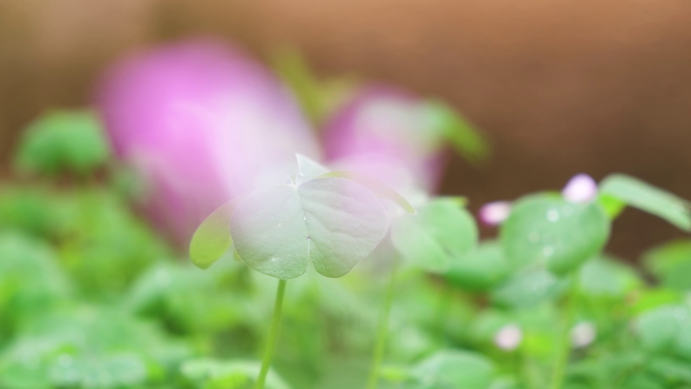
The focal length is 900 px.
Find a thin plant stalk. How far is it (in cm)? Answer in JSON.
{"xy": [272, 335], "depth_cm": 9.7}
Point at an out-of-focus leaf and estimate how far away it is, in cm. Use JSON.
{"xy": [553, 233], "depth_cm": 10.7}
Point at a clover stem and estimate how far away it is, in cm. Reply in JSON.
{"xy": [382, 333], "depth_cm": 11.1}
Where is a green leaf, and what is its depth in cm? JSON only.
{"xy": [307, 228], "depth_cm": 9.3}
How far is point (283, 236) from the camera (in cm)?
9.1
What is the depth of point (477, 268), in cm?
13.0
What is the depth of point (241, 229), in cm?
9.2
